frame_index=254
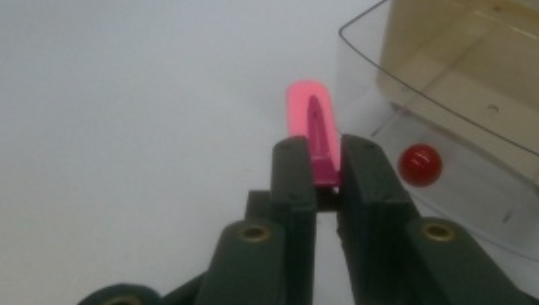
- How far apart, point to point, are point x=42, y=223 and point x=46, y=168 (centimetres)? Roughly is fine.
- Looks like 4 cm.
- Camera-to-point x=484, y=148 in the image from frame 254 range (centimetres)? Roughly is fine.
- It's 21 cm away.
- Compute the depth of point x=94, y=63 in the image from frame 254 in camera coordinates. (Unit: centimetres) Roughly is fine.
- Looks like 30 cm.
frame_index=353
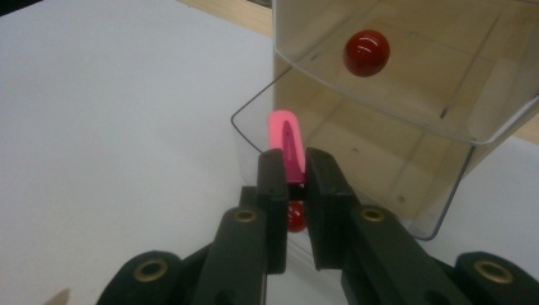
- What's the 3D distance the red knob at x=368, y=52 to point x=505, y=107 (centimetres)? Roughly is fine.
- approx 8 cm
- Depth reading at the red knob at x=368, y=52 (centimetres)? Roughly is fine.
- It's roughly 10 cm from the lens.
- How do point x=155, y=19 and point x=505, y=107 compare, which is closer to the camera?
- Point x=505, y=107, I think.
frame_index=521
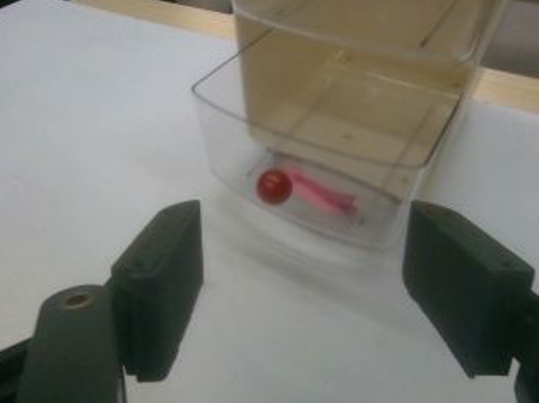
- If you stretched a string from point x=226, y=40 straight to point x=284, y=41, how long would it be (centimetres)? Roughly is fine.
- About 17 cm, straight-line.
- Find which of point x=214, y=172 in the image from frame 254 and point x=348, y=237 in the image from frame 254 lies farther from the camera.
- Point x=214, y=172 in the image from frame 254 is the farther one.
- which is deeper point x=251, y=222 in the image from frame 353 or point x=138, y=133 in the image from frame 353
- Point x=138, y=133 in the image from frame 353 is deeper.
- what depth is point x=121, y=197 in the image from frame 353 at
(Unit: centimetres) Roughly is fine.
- Looks like 23 cm.
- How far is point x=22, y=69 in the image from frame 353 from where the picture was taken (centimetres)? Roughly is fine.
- 32 cm.
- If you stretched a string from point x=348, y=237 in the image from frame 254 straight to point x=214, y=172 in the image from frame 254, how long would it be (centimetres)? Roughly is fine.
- They're about 16 cm apart.
